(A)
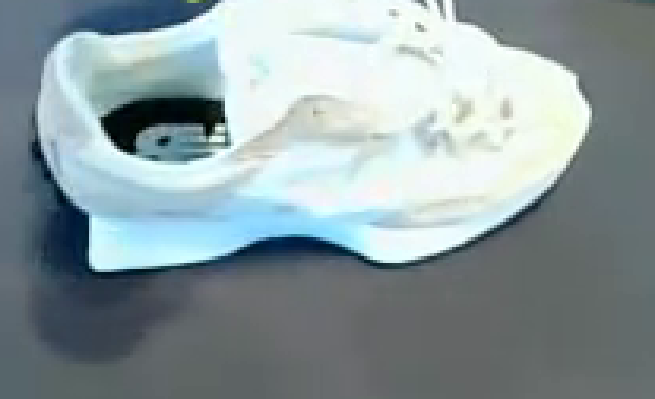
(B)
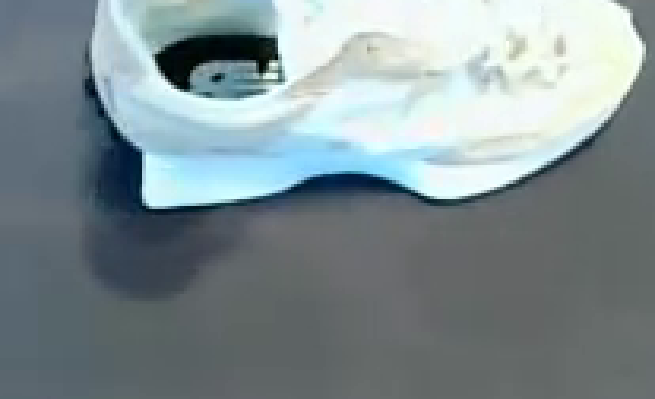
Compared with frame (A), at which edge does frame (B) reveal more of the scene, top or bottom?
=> bottom
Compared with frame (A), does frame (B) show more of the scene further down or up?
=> down
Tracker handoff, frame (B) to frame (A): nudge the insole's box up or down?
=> down
